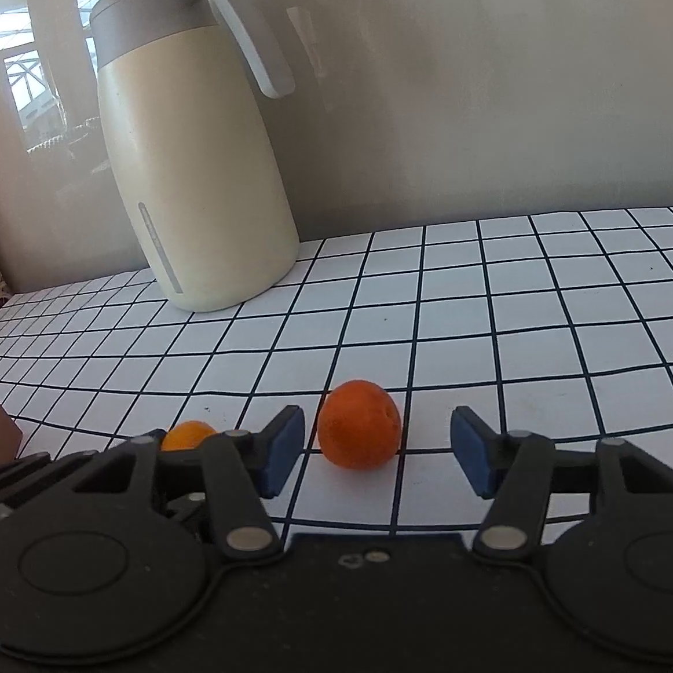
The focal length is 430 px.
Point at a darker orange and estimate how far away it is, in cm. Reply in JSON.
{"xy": [359, 425], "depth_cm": 16.9}
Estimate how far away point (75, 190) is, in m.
0.432
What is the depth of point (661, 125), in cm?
30.6
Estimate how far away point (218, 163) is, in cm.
27.4
